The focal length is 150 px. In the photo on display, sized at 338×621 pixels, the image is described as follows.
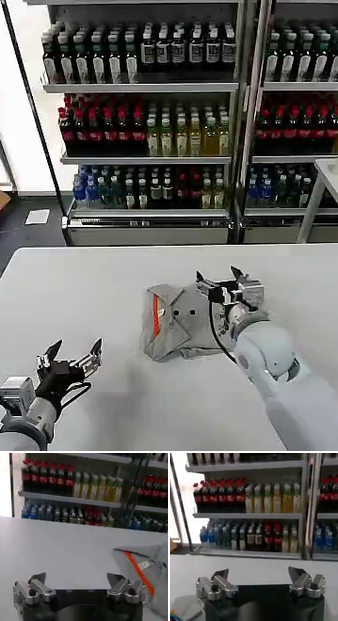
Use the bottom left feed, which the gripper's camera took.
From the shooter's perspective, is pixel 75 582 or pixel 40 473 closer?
pixel 75 582

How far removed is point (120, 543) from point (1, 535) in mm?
374

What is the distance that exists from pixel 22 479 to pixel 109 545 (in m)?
1.069

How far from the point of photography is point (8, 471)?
1.728 meters

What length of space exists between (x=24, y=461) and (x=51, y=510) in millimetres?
445

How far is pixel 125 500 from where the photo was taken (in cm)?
131.2

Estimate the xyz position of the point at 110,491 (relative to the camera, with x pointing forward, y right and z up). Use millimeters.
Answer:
(1345, 228, 395)

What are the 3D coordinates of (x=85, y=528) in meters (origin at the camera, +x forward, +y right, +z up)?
(0.567, 0.003, 0.031)

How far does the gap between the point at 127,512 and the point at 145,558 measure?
3.115 feet

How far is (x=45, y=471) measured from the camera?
1205mm

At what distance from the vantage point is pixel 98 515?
141.1cm

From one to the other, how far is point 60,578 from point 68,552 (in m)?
0.101

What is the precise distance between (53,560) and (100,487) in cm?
108.6

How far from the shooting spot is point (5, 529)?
453 millimetres

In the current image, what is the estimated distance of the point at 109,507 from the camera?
1.655 meters

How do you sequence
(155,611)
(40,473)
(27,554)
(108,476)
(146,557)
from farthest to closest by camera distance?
(108,476) → (40,473) → (146,557) → (27,554) → (155,611)

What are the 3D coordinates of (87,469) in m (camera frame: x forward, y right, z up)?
(1.563, 0.032, 0.696)

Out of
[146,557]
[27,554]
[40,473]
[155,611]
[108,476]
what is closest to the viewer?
[155,611]

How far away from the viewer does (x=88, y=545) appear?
45.9 centimetres

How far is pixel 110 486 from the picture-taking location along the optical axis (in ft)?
4.368

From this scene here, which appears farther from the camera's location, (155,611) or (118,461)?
(118,461)

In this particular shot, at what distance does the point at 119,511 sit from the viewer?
56.20 inches

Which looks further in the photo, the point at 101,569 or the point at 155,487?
the point at 155,487
